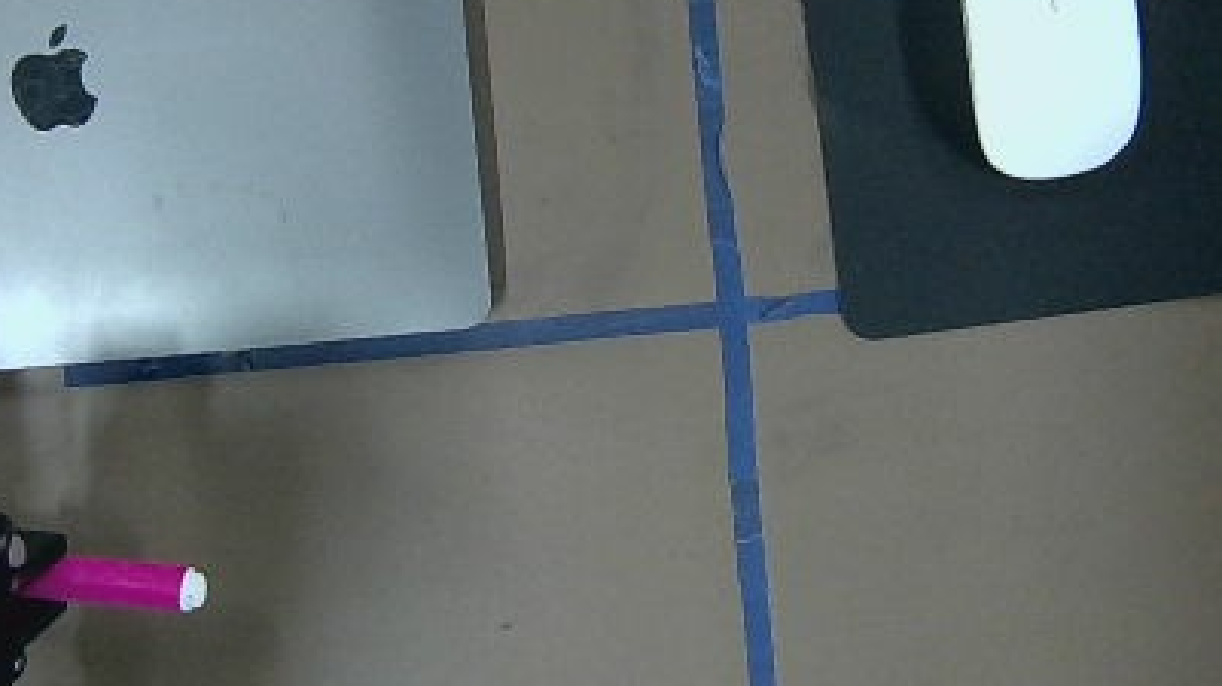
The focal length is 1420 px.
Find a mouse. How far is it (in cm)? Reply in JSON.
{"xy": [1049, 10], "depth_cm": 48.2}
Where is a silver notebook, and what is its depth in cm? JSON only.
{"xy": [35, 71], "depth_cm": 50.8}
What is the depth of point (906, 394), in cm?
51.2
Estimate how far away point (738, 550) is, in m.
0.518
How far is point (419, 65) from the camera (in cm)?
50.4
